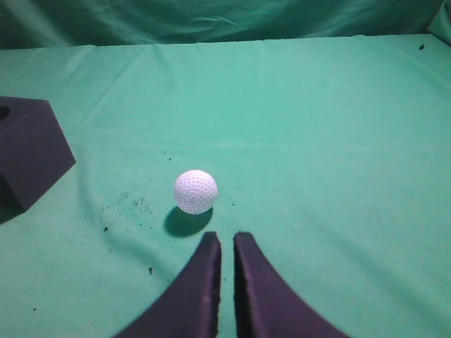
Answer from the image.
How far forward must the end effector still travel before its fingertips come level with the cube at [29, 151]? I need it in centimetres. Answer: The cube at [29, 151] is 21.1 centimetres ahead.
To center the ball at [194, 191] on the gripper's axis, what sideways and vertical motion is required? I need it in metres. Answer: It's 0.022 metres left and 0.073 metres down.
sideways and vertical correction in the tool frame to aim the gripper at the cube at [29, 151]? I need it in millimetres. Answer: Shift 182 millimetres left and 60 millimetres down.
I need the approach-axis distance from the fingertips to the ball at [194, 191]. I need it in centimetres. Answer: 15.1 centimetres more.
